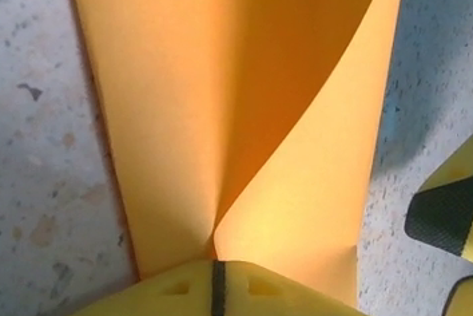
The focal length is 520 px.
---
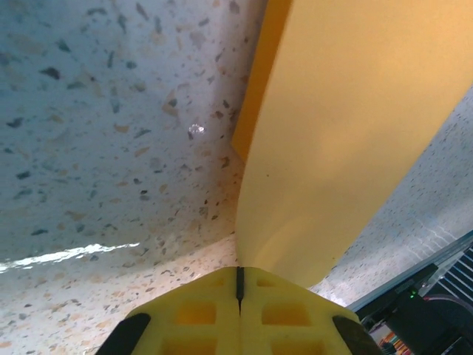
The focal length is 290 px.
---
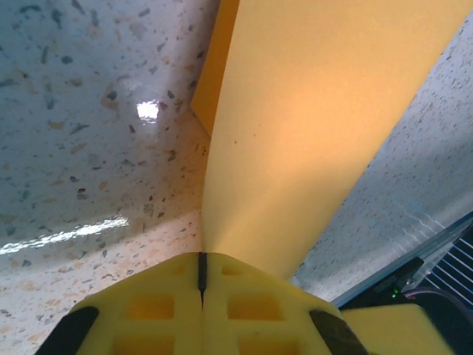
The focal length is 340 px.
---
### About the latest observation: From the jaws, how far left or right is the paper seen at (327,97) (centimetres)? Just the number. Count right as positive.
3.9

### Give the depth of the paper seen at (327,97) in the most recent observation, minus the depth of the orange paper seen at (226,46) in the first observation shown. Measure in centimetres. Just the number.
2.3

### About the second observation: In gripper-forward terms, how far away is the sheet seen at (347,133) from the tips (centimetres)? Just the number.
2.7

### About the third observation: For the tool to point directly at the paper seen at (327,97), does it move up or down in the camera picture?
up

